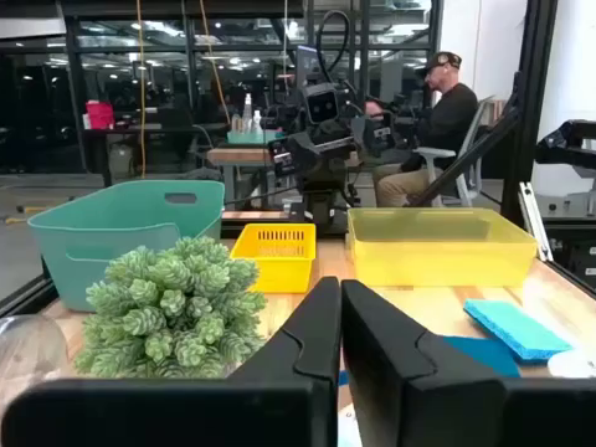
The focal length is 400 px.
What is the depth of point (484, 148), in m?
0.725
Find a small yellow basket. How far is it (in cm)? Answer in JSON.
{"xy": [277, 243], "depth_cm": 67.6}
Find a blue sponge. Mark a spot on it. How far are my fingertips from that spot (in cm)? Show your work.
Where the fingertips would meet: at (344, 297), depth: about 11.0 cm
Blue sponge: at (534, 343), depth: about 40.7 cm
Forward = object depth - fingertip depth = 40.7 - 11.0 = 29.7 cm
Right of the fingertips: about 22.2 cm
Down from the fingertips: about 9.9 cm
Total distance = sqrt(forward^2 + right^2 + down^2) = sqrt(29.7^2 + 22.2^2 + 9.9^2) = 38.4 cm
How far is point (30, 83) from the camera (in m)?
4.593
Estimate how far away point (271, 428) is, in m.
0.035
